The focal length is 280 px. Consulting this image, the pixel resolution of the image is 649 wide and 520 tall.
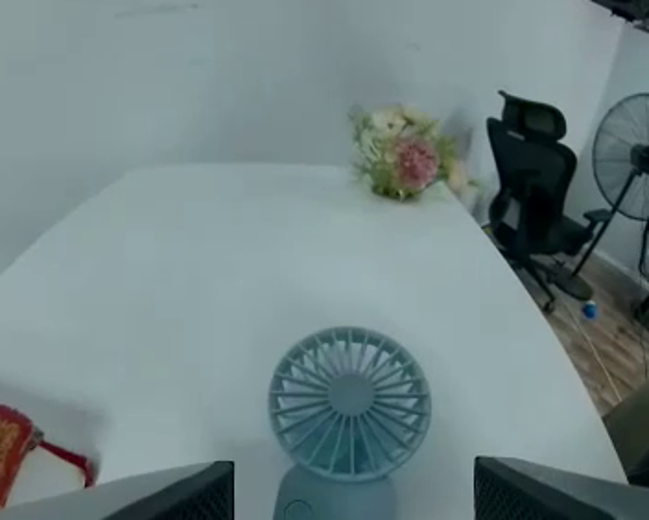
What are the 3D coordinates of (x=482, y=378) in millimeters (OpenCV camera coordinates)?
(109, 80, 161)

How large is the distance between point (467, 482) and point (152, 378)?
195mm

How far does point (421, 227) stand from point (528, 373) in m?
0.223

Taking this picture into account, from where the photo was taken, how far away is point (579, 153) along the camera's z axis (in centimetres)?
187.5

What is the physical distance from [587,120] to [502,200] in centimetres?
152.6

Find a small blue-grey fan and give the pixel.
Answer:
(332, 482)

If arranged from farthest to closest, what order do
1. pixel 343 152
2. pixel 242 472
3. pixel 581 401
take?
pixel 343 152 → pixel 581 401 → pixel 242 472

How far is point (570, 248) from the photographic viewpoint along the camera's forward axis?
52.91 inches

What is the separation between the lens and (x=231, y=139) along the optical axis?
67.4cm

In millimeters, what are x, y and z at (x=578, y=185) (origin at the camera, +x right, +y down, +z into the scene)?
(2257, -809, 1967)

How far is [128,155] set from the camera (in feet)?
1.773

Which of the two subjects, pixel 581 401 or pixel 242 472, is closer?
pixel 242 472

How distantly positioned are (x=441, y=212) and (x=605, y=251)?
3272 mm

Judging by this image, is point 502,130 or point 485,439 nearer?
point 485,439

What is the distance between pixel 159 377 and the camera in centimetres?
15.3

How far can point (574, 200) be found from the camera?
203.1cm

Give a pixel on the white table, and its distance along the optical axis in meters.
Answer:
(176, 273), 0.240 meters

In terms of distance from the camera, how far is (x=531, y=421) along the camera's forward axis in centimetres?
13.1

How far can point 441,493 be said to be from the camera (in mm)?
101
